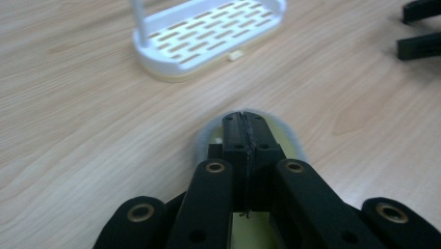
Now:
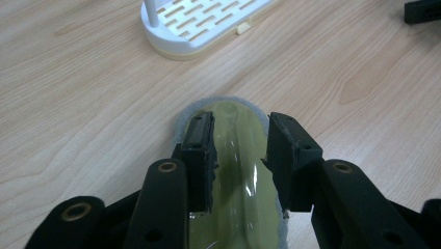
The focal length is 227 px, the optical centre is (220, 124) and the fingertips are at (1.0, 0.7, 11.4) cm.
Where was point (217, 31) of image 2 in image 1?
[209, 56]
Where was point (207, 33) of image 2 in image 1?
[199, 57]
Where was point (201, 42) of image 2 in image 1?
[192, 64]
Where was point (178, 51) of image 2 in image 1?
[168, 72]
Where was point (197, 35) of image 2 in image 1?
[188, 59]
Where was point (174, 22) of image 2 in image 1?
[166, 45]
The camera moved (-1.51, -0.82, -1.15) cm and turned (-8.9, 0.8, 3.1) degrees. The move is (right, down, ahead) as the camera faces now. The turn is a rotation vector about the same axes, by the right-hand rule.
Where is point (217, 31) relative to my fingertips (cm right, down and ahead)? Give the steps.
Match in image 1: (209, 56)
Lens distortion: small
With the camera's turn undone = (209, 56) rotated by (8.9, -0.8, -3.1) degrees = (200, 16)
Shift in x = 200 - 217 = -17 px
Pixels from centre = 200 - 220 = -20 px
Depth = (focal length * move right - pixels from centre * move ahead) / shift = (227 * (-1.51) - (-20) * (-1.15)) / (-17) = (-342.77 - 23) / (-17) = -365.77 / (-17) = 21.5 cm
Right of the camera = (x - centre x) * depth / focal length = (217 - 220) * 21.5 / 227 = -0.3 cm
Down from the camera = (y - centre y) * depth / focal length = (31 - 124) * 21.5 / 227 = -8.8 cm
Offset = (right, down, depth) - fingertips = (-0.3, -8.8, 21.5) - (1.0, 0.7, 11.4) = (-1.3, -9.5, 10.1) cm
Between the fingers? no
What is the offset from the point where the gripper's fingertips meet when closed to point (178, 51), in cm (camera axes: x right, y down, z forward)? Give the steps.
Match in image 1: (168, 72)
Lens distortion: small
With the camera's turn undone = (168, 72) rotated by (8.9, -0.8, -3.1) degrees = (158, 36)
Shift in x = 158 - 178 = -20 px
Pixels from centre = 158 - 220 = -62 px
Depth = (focal length * move right - pixels from centre * move ahead) / shift = (227 * (-1.51) - (-62) * (-1.15)) / (-20) = (-342.77 - 71.3) / (-20) = -414.07 / (-20) = 20.7 cm
Right of the camera ≈ -3.9 cm
Down from the camera ≈ -6.8 cm
Offset = (right, down, depth) - fingertips = (-3.9, -6.8, 20.7) - (1.0, 0.7, 11.4) = (-4.9, -7.5, 9.3) cm
Between the fingers? no
